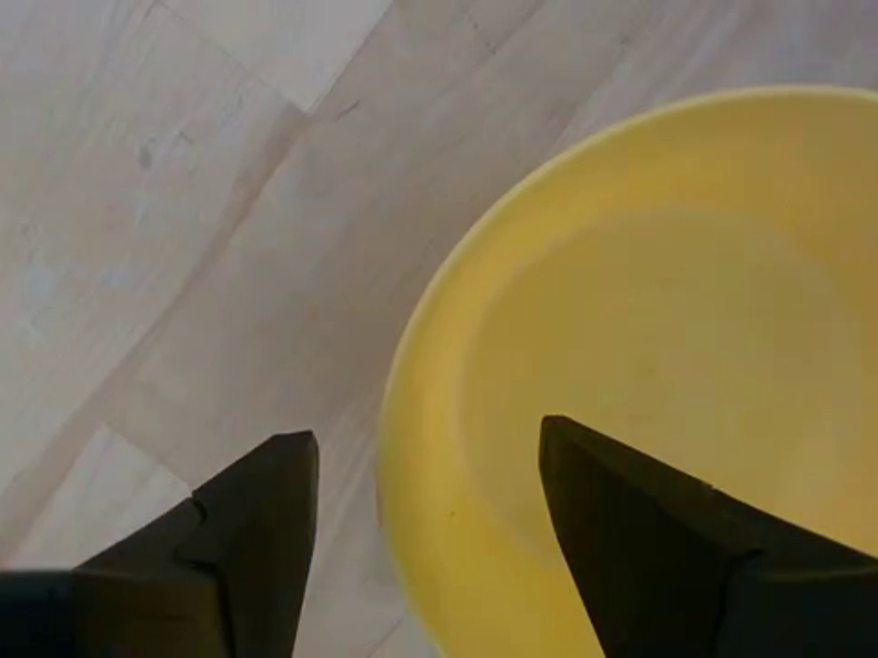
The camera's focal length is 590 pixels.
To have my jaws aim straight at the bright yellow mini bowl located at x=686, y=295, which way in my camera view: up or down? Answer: up
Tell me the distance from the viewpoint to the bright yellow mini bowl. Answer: 13.7 centimetres
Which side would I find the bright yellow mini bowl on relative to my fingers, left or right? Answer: right
